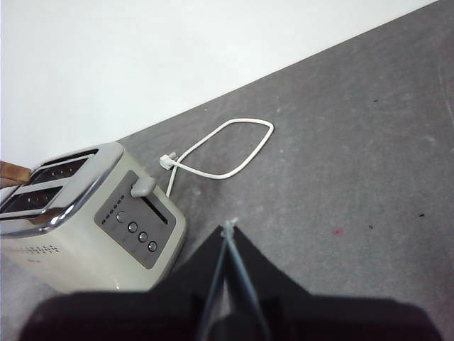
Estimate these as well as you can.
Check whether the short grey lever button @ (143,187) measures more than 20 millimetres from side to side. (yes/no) Yes.
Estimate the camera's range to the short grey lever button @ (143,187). Maybe 388 millimetres.
